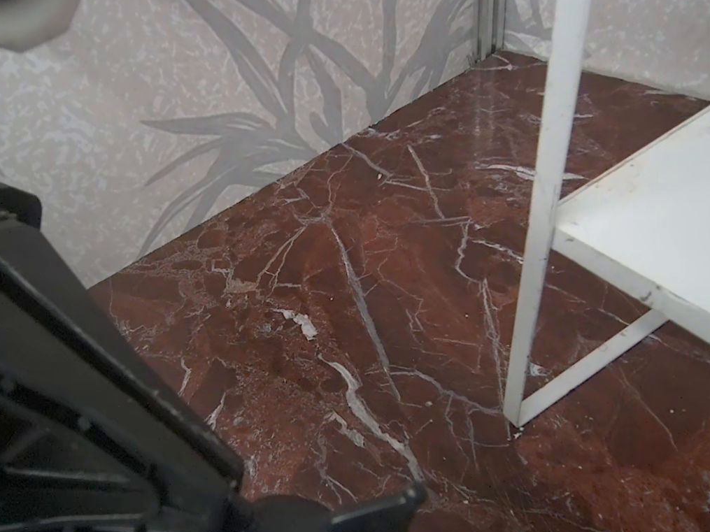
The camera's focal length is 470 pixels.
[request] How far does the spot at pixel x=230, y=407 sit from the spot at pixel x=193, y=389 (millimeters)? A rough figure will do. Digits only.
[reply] 42
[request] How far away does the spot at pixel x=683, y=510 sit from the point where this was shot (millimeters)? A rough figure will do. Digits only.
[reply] 290
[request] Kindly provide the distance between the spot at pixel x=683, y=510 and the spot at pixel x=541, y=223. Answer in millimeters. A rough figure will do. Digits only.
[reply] 190
